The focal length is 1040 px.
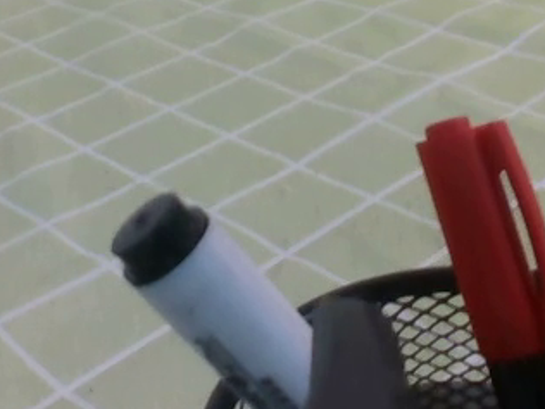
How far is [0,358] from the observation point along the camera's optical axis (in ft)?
1.06

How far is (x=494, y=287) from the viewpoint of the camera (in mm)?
176

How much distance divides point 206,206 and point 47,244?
6.1 cm

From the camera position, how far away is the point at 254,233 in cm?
37.8

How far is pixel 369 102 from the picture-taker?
0.46 metres

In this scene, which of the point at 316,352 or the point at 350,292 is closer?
the point at 316,352

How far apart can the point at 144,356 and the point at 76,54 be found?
24.5 cm

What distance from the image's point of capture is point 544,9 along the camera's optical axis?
1.776 feet

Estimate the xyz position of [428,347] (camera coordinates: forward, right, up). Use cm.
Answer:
(19.2, 2.8, -2.6)

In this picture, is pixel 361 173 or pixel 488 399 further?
pixel 361 173

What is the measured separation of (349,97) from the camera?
46.8 cm

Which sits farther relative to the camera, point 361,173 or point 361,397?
point 361,173

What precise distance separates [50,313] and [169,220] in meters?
0.21

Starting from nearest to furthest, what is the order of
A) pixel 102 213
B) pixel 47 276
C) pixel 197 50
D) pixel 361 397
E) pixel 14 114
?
pixel 361 397 < pixel 47 276 < pixel 102 213 < pixel 14 114 < pixel 197 50

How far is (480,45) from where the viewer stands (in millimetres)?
508

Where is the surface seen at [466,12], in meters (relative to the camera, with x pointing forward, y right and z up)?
(0.543, 0.099, 0.099)

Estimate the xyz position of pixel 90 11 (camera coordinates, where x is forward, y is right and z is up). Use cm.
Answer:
(57.6, -10.2, 10.9)

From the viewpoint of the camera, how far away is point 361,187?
0.40m

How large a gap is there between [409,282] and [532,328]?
22 millimetres

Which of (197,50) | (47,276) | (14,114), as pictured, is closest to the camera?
(47,276)

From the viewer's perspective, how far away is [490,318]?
0.582 ft

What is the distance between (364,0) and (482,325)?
1.339ft

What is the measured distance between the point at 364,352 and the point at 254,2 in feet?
1.62
